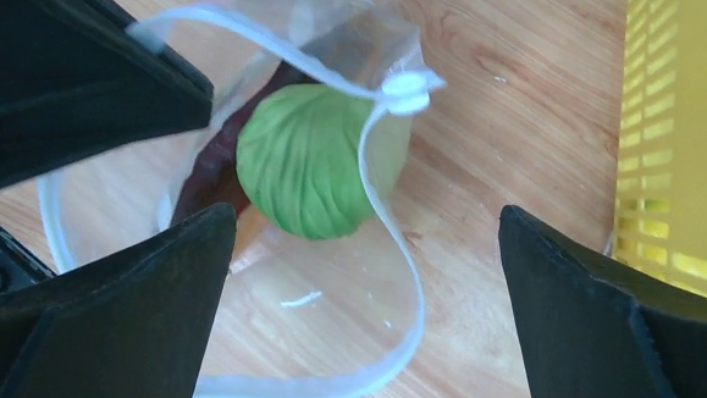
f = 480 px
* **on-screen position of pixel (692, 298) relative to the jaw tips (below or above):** below
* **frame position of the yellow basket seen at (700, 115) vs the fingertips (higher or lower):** higher
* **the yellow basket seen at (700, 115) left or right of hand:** right
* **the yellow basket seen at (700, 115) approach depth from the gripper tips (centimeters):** 9.1
